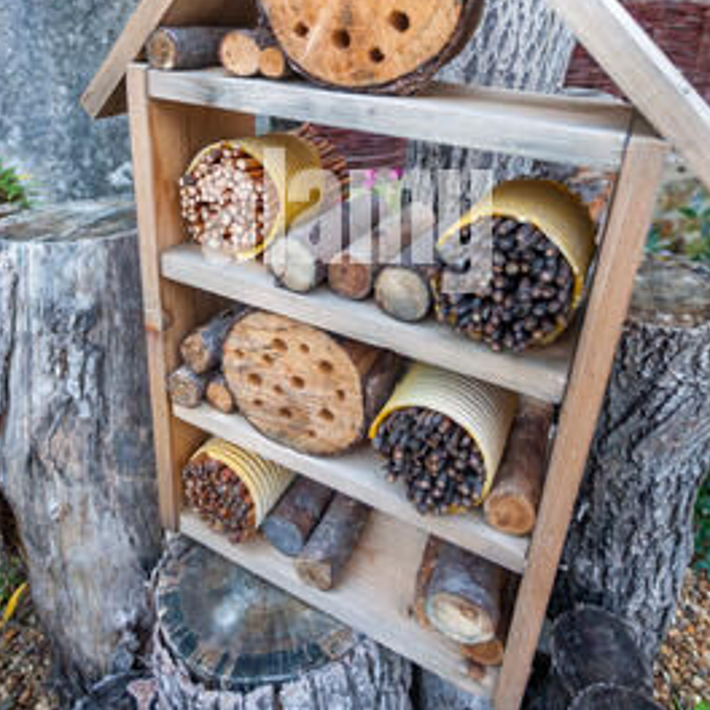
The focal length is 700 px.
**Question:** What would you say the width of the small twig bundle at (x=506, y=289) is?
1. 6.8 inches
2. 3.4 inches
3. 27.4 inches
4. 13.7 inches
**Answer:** 2

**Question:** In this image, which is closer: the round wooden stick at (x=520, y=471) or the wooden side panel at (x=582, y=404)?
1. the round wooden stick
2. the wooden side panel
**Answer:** 2

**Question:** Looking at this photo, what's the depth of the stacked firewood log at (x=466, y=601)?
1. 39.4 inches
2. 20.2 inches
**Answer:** 2

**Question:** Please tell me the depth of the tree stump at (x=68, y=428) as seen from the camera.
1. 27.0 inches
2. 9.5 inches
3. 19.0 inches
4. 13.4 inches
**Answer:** 1

